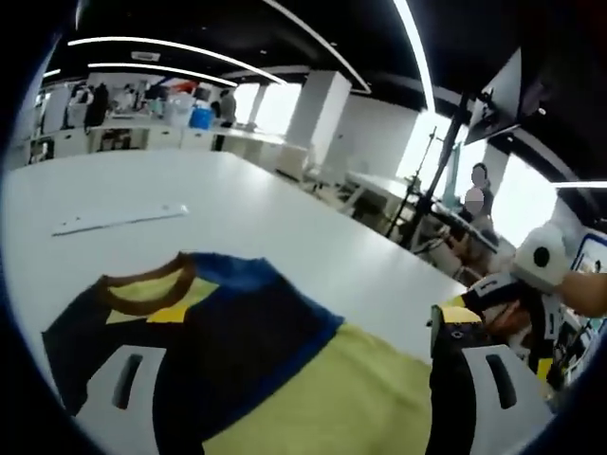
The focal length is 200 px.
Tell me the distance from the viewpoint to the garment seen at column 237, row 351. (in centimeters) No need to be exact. 15 cm
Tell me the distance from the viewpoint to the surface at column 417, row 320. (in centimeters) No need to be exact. 27 cm
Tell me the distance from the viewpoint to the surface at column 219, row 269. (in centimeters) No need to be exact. 24 cm
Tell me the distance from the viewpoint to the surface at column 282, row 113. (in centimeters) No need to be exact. 463 cm
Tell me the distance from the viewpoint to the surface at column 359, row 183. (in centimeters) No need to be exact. 208 cm
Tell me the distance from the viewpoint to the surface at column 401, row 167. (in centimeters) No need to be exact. 400 cm
